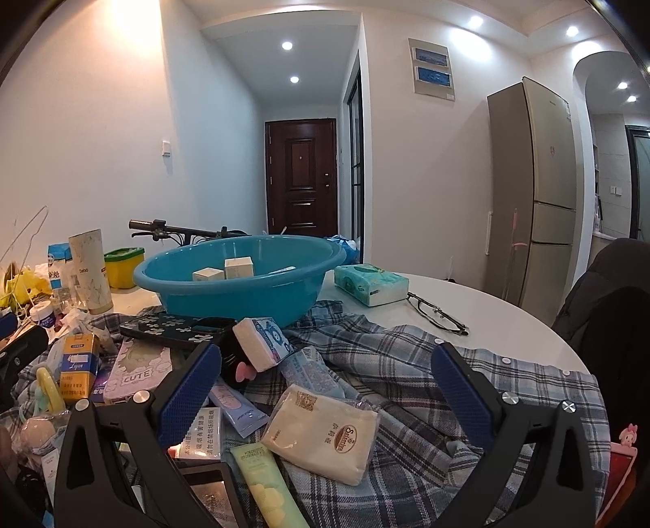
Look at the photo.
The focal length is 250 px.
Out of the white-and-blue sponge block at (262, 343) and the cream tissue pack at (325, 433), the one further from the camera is the white-and-blue sponge block.
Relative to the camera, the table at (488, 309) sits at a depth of 37 centimetres.
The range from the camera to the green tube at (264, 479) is 12 centimetres.
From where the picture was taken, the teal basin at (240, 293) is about 25 centimetres away.
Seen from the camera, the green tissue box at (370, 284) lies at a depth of 40 centimetres.
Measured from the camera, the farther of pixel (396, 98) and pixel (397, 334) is pixel (396, 98).
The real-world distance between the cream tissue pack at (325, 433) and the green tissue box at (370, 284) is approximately 27 centimetres.
